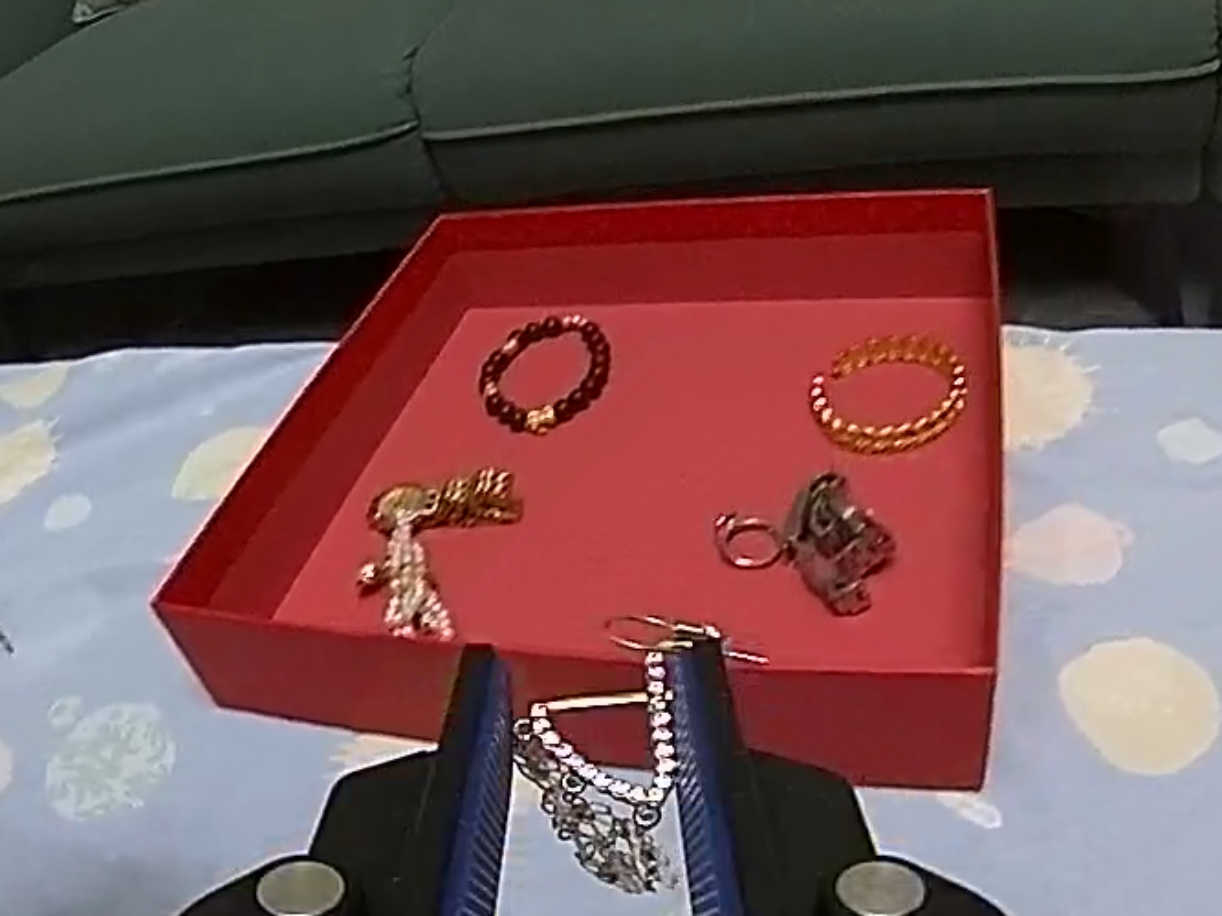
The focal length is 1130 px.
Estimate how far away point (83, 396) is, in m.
0.528
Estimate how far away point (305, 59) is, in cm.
104.9
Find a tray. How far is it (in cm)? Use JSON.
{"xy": [724, 305], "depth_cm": 47.6}
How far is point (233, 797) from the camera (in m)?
0.312
